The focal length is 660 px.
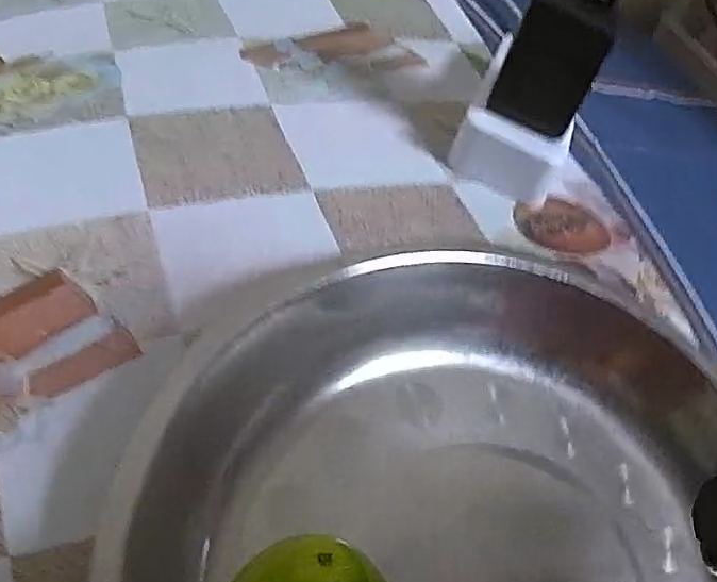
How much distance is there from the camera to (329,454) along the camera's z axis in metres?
0.194

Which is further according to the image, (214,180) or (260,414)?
(214,180)

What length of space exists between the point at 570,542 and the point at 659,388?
6.9 centimetres

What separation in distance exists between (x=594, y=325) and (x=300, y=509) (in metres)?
0.125

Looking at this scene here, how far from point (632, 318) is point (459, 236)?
81 millimetres

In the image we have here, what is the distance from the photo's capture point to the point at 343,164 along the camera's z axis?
0.283m

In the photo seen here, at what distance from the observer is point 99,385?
0.193 meters

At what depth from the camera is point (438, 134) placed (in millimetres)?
316

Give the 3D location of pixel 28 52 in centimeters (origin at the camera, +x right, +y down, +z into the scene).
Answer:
(-16.6, -13.5, 29.8)

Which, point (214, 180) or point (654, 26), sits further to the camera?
point (654, 26)

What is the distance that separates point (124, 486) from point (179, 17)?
0.929 ft

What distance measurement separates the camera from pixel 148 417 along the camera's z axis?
0.157 metres

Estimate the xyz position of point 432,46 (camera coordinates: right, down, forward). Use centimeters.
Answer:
(4.6, -14.8, 37.2)

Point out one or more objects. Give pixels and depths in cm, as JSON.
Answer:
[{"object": "wide steel bowl", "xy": [552, 378], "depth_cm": 23.1}]

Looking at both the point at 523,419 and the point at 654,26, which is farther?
the point at 654,26

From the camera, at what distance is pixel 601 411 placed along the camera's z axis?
0.750ft

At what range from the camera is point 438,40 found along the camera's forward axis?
0.378 meters

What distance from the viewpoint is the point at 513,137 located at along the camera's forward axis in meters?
0.280
